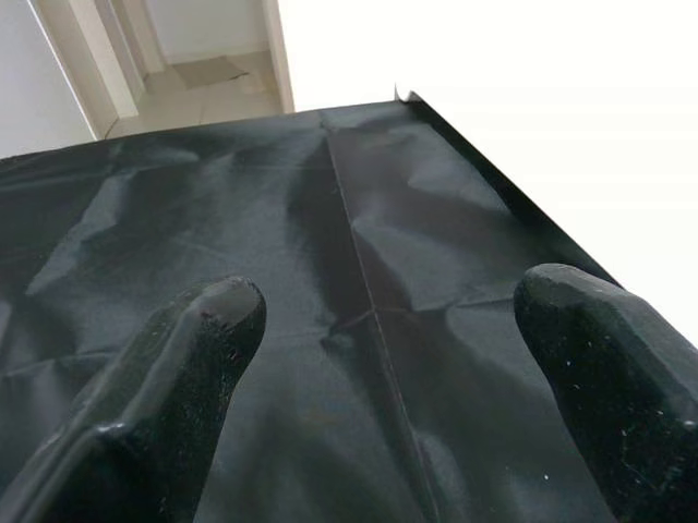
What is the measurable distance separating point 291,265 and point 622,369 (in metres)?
0.218

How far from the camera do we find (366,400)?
0.186 m

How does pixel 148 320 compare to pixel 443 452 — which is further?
pixel 443 452

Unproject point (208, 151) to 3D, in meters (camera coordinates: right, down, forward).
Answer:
(-0.138, -0.108, 0.438)

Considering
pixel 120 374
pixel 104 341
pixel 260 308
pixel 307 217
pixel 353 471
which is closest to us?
pixel 120 374

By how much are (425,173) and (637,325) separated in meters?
0.304

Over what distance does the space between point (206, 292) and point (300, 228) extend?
0.225 m

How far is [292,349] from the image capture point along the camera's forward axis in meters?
0.212

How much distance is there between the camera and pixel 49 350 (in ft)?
0.742

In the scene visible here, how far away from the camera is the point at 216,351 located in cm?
7.5

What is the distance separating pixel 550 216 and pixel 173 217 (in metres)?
0.266

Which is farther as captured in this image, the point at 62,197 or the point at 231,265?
the point at 62,197

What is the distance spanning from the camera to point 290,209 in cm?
32.7

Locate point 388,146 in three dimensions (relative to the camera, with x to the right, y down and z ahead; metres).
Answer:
(0.036, -0.106, 0.410)

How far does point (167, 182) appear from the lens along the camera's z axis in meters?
0.392

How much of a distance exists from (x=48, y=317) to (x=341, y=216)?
186 mm

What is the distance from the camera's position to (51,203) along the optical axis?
1.247 feet

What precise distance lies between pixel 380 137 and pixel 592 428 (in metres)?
0.386

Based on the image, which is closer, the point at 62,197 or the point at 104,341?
the point at 104,341

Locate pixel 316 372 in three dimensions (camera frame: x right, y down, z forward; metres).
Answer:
(-0.015, 0.050, 0.200)

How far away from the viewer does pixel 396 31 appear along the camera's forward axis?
489 mm

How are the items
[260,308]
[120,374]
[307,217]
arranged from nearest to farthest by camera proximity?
[120,374]
[260,308]
[307,217]

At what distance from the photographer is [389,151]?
0.400m
